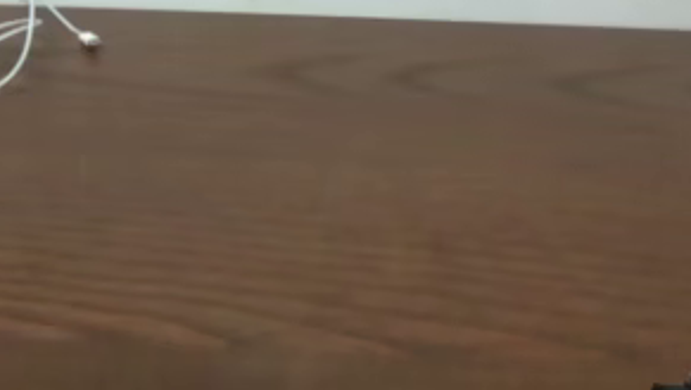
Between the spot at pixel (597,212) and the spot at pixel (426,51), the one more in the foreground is the spot at pixel (597,212).
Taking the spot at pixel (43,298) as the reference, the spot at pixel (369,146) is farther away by 11.5 cm.
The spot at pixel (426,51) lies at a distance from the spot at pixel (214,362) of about 32.2 cm.
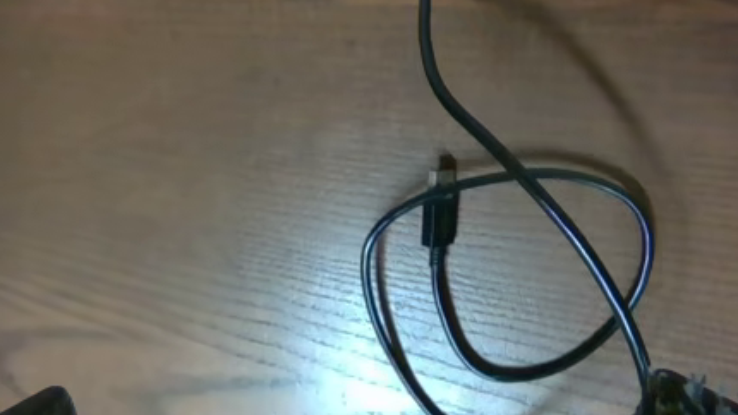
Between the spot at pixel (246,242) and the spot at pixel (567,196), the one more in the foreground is the spot at pixel (567,196).
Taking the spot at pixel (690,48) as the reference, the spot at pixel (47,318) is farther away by 9.2 cm.
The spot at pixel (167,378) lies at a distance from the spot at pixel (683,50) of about 28.8 cm.
